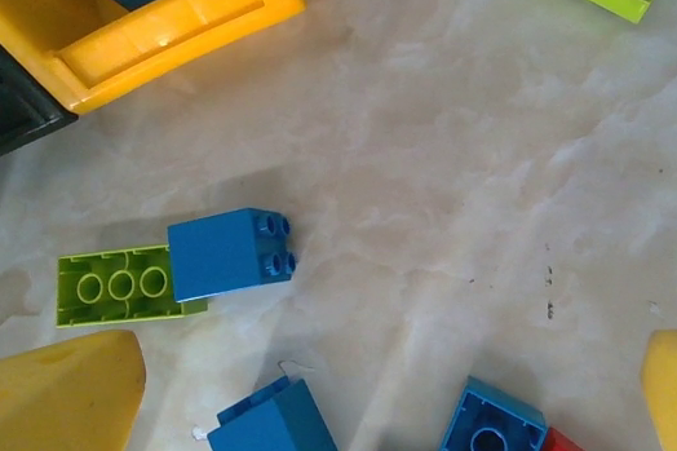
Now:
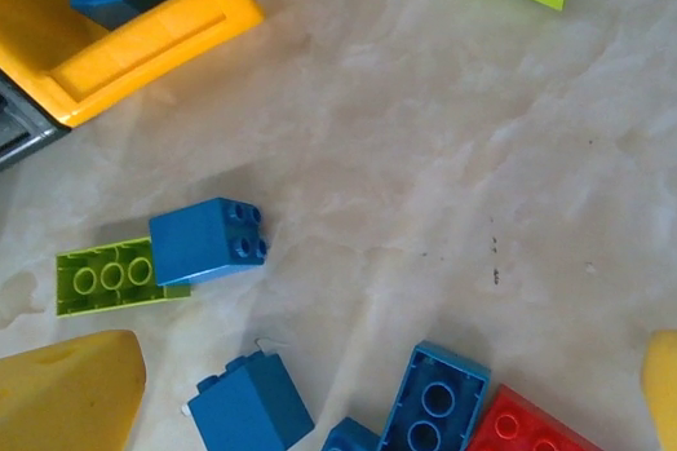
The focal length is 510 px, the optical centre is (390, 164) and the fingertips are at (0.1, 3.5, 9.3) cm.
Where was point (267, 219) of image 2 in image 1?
[296, 230]
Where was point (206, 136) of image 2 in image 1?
[229, 133]
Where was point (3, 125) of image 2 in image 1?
[2, 109]
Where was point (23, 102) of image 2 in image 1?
[26, 85]
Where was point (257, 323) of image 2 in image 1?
[281, 344]
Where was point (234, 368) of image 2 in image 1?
[262, 400]
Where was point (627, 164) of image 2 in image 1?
out of view
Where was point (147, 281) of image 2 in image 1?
[162, 293]
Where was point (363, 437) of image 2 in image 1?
out of view
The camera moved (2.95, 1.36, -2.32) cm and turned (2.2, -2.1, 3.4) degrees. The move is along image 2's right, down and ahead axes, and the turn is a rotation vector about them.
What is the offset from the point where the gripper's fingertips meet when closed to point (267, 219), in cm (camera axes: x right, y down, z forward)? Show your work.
Same point in image 1: (296, 230)
Lens distortion: small
With the camera's turn undone = (296, 230) rotated by (-2.2, 2.1, -3.4) degrees = (319, 254)
Parallax in x = 319 − 267 = 52 px
Pixels from centre = 319 − 390 = -71 px
Depth = (focal length × move right − pixels from centre × move ahead) / parallax = (510 × 2.95 − (-71) × (-2.32)) / 52 = (1504.5 − 164.72) / 52 = 1339.78 / 52 = 25.8 cm
Right of the camera = (x − centre x) × depth / focal length = (267 − 390) × 25.8 / 510 = -6.2 cm
Down from the camera = (y − centre y) × depth / focal length = (219 − 164) × 25.8 / 510 = 2.8 cm
Offset = (right, down, depth) − fingertips = (-6.2, 2.8, 25.8) − (0.1, 3.5, 9.3) = (-6.3, -0.7, 16.5) cm
Is that point where the fingertips would close? no
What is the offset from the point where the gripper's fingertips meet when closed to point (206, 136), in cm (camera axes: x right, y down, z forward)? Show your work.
Same point in image 1: (229, 133)
Lens distortion: small
With the camera's turn undone = (229, 133) rotated by (-2.2, 2.1, -3.4) degrees = (249, 162)
Parallax in x = 249 − 206 = 43 px
Pixels from centre = 249 − 390 = -141 px
Depth = (focal length × move right − pixels from centre × move ahead) / parallax = (510 × 2.95 − (-141) × (-2.32)) / 43 = (1504.5 − 327.12) / 43 = 1177.38 / 43 = 27.4 cm
Right of the camera = (x − centre x) × depth / focal length = (206 − 390) × 27.4 / 510 = -9.9 cm
Down from the camera = (y − centre y) × depth / focal length = (136 − 164) × 27.4 / 510 = -1.5 cm
Offset = (right, down, depth) − fingertips = (-9.9, -1.5, 27.4) − (0.1, 3.5, 9.3) = (-10.0, -5.0, 18.1) cm
Is that point where the fingertips would close? no
